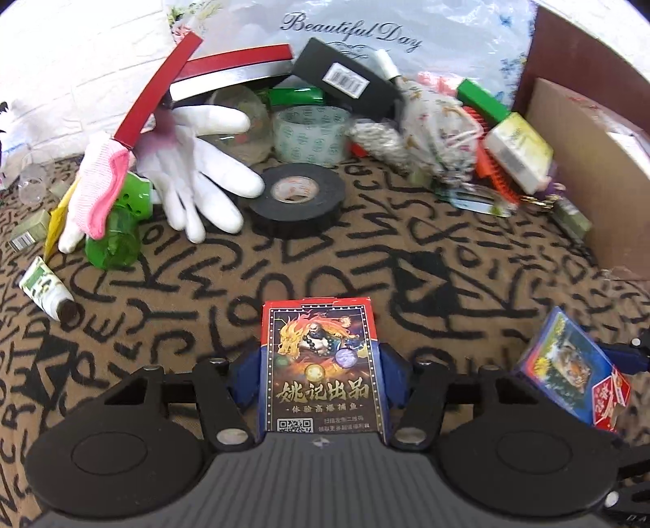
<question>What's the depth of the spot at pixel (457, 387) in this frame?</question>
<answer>3.3 inches</answer>
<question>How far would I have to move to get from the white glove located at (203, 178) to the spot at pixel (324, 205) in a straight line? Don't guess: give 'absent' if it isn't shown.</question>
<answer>3.9 inches</answer>
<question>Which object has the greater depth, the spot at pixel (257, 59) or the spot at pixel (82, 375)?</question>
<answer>The spot at pixel (257, 59)</answer>
